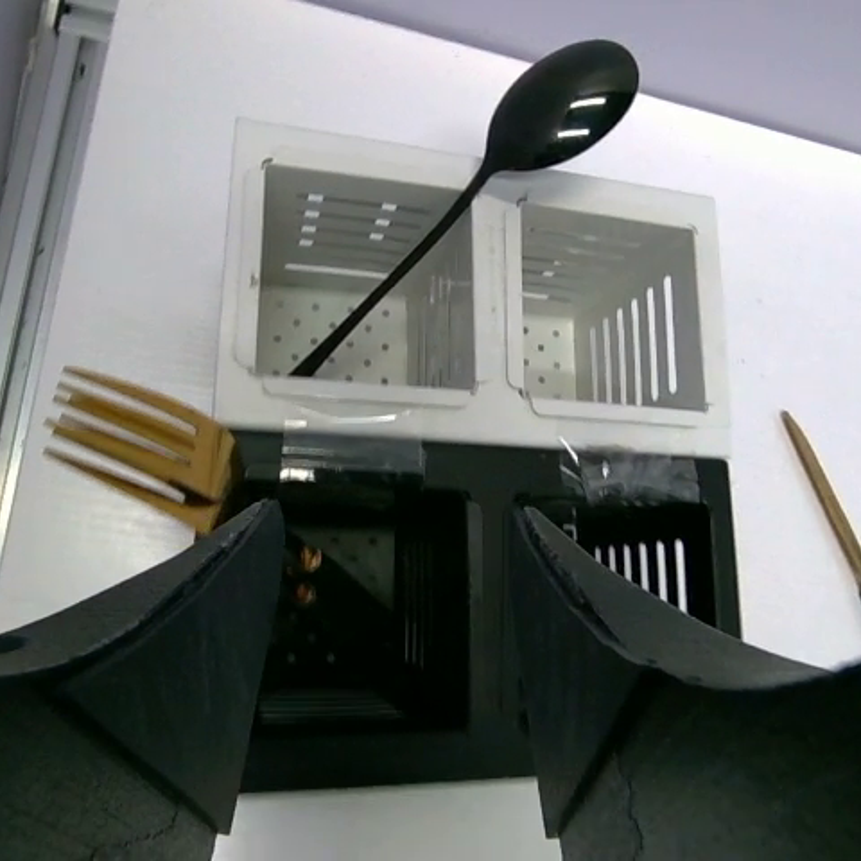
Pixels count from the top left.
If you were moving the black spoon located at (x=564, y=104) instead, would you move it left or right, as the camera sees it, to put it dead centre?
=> left
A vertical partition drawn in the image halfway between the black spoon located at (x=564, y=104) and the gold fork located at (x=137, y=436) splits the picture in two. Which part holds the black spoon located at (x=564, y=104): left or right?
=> right
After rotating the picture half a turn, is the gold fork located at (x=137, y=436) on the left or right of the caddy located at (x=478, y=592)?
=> right
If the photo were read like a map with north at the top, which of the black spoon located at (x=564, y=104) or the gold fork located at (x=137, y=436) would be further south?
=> the gold fork
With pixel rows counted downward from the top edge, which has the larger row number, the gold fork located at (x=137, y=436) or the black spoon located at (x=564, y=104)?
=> the gold fork
